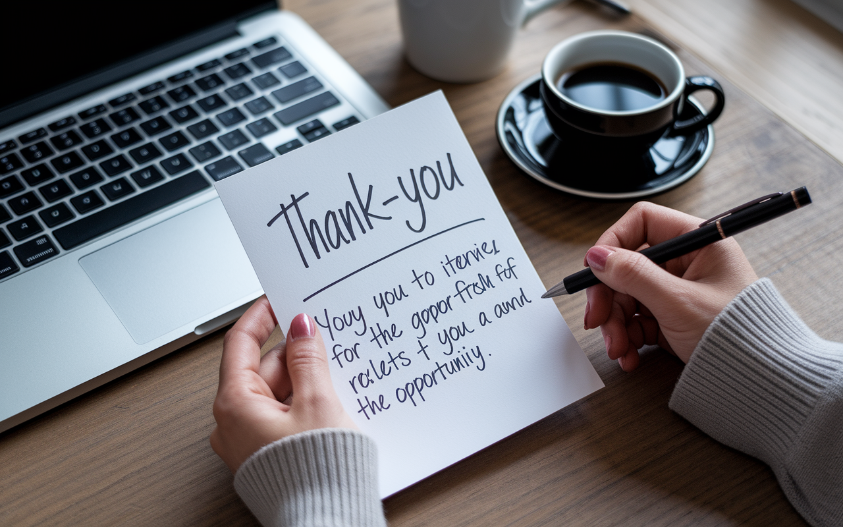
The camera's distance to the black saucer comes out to 19.8 in.
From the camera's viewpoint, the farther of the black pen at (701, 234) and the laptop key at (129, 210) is the laptop key.
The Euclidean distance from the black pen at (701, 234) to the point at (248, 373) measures 9.0 in.
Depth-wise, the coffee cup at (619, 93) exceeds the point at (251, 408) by 5.2 in.
